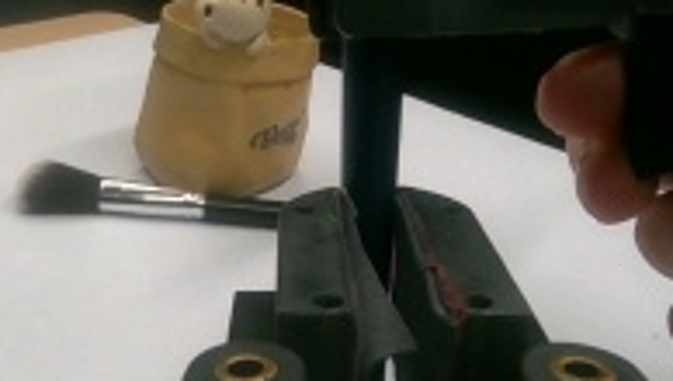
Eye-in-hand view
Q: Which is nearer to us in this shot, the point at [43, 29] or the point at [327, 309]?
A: the point at [327, 309]
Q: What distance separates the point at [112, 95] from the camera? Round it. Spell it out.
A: eighteen inches
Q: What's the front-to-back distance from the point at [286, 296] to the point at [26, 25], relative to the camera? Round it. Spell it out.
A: twenty inches
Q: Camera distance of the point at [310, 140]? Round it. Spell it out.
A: seventeen inches
